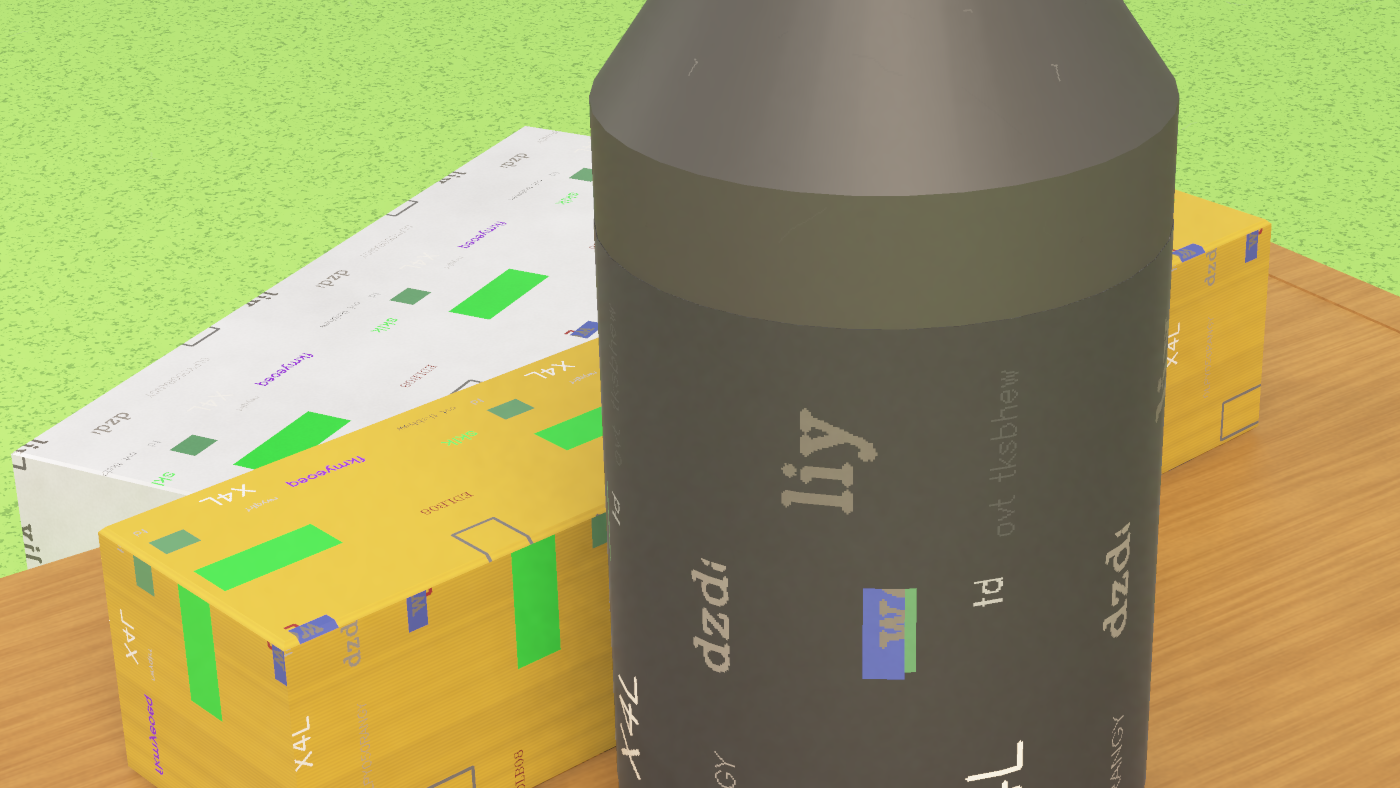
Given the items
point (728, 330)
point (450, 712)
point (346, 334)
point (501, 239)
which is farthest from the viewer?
point (501, 239)

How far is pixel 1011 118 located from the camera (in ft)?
0.98

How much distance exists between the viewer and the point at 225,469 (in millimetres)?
791

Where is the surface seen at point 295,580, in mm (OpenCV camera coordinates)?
(-51, 24, 363)

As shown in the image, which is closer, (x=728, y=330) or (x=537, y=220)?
(x=728, y=330)

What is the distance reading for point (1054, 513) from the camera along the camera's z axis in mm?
316

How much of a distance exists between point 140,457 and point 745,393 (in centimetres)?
51.6

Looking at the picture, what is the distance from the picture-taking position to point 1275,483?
0.46 metres

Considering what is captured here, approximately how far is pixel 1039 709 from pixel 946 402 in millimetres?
43

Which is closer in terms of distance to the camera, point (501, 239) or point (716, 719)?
point (716, 719)

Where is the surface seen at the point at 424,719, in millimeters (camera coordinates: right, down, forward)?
(-35, 42, 368)

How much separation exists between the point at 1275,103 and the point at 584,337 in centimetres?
43.9

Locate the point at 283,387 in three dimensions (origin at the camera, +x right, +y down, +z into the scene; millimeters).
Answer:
(-122, -2, 838)

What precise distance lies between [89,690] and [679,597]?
0.12 metres

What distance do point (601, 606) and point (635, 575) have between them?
0.166ft

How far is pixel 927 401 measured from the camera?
1.000 ft

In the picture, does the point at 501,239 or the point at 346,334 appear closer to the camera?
the point at 346,334

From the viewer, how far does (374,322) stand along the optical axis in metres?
0.88

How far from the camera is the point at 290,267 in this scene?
1059 millimetres

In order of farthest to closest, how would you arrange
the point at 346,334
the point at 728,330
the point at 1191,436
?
the point at 346,334
the point at 1191,436
the point at 728,330

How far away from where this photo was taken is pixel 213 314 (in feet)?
3.35

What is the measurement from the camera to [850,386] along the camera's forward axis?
304 millimetres

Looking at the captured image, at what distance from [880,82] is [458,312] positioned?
0.59 metres
